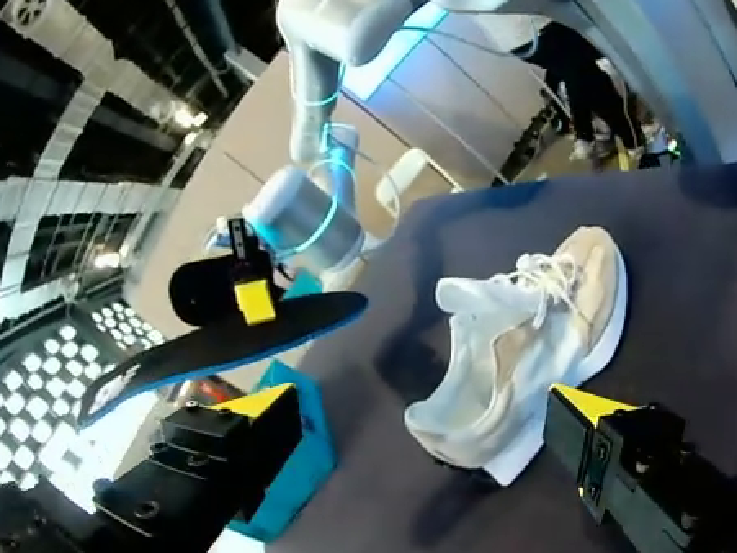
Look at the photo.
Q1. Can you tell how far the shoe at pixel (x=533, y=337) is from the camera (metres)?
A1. The range from the camera to the shoe at pixel (x=533, y=337) is 0.259 metres.

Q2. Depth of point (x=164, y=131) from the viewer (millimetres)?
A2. The distance between the lens and point (x=164, y=131) is 5064 millimetres.

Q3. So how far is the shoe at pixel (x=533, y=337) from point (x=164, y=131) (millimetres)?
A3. The real-world distance between the shoe at pixel (x=533, y=337) and point (x=164, y=131) is approximately 6710 millimetres.

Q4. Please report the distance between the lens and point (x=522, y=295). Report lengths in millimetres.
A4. The z-distance from the camera to point (x=522, y=295) is 268 millimetres.

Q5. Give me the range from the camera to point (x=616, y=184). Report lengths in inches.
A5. The camera is separated from point (x=616, y=184) by 14.8 inches.

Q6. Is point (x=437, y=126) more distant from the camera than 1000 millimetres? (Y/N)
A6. Y

